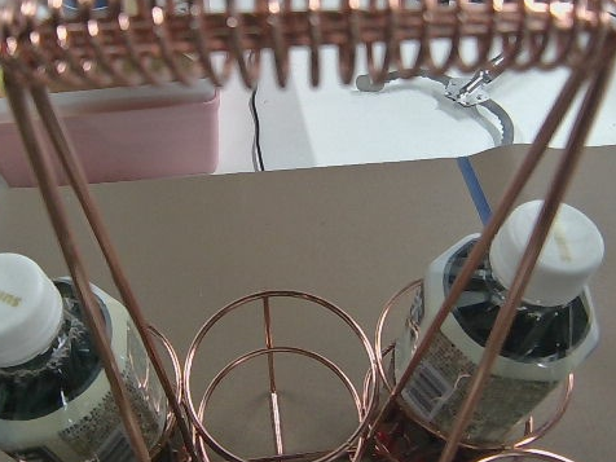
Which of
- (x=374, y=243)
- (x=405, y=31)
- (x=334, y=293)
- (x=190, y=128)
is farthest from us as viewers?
(x=190, y=128)

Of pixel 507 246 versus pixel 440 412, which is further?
pixel 440 412

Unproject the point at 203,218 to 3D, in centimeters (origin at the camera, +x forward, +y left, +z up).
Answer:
(47.5, 8.3, 1.0)

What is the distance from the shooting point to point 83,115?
54.8 centimetres

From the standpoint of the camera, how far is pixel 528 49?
0.294 feet

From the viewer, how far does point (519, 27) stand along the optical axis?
0.085 meters

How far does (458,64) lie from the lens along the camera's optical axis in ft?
0.289

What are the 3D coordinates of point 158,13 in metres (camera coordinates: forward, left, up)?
(0.080, 0.020, 0.030)

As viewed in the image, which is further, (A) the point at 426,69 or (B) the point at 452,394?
(B) the point at 452,394

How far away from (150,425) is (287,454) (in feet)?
0.453

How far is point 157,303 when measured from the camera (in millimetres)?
423

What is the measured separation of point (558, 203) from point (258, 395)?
11.80 inches

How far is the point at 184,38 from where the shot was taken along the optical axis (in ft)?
0.271

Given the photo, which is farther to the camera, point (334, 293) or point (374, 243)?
point (374, 243)

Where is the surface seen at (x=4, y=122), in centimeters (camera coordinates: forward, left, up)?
(53.8, 28.0, 10.0)

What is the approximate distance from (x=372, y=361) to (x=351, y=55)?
21.0cm

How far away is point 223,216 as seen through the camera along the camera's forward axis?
1.562 ft

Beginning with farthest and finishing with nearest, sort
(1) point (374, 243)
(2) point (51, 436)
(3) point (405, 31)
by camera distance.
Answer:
(1) point (374, 243), (2) point (51, 436), (3) point (405, 31)

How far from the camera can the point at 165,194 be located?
0.489 m

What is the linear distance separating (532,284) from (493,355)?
0.170 ft

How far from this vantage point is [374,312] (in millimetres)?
426

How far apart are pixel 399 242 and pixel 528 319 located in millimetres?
260

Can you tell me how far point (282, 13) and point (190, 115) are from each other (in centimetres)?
51.0
